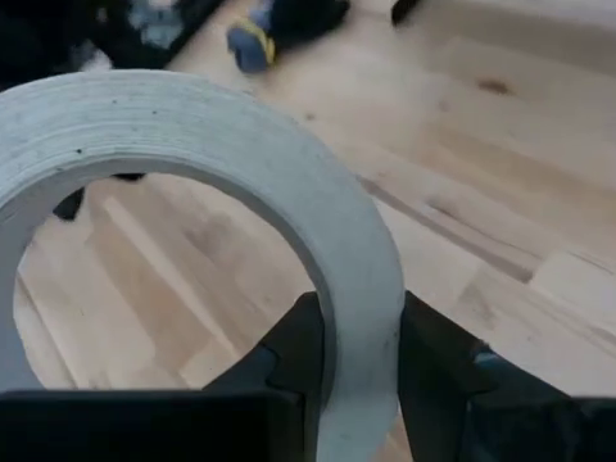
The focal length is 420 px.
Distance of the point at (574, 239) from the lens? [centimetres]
27.4 cm
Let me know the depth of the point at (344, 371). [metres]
0.087 m
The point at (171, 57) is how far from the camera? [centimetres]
57.0 cm
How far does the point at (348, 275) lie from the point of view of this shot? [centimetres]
8.5 cm
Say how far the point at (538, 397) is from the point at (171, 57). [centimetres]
61.8 cm
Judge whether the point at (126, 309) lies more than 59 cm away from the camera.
no
